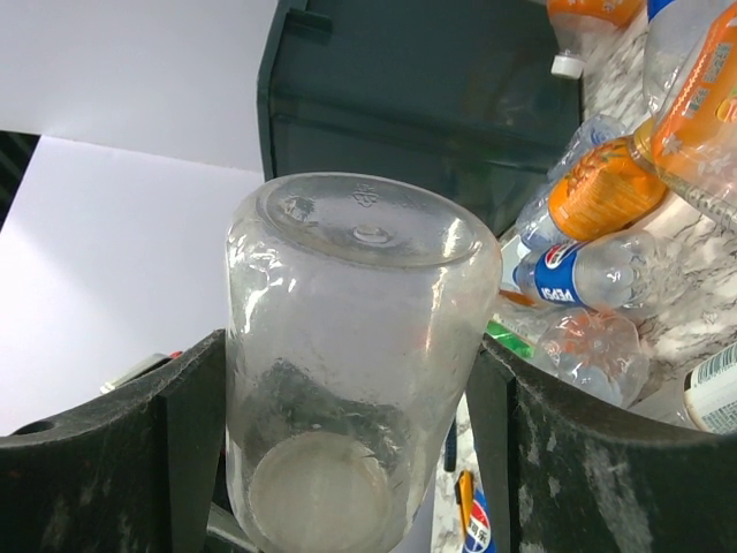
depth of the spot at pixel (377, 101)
The distance from the camera to the spot at pixel (377, 101) is 17.5 in.
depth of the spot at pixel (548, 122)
The distance from the camera to the spot at pixel (548, 122) is 18.9 in.
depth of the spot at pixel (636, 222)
The distance from the camera to the spot at pixel (636, 222) is 14.3 in.
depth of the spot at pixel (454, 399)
The distance from the camera to the spot at pixel (454, 399) is 5.0 in.
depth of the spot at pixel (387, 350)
The distance from the camera to the spot at pixel (387, 350) is 4.1 in.
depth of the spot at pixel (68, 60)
The distance from the camera to the spot at pixel (68, 60) is 30.0 in.
